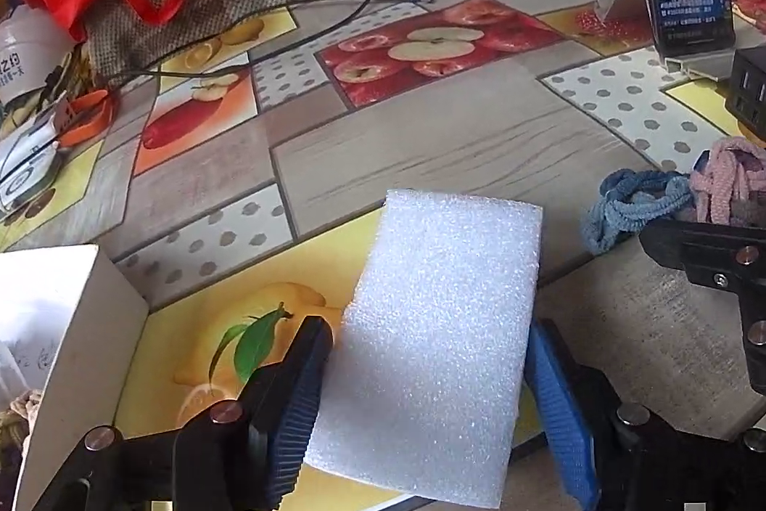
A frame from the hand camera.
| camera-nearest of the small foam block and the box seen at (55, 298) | The small foam block |
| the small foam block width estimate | 0.048 metres |
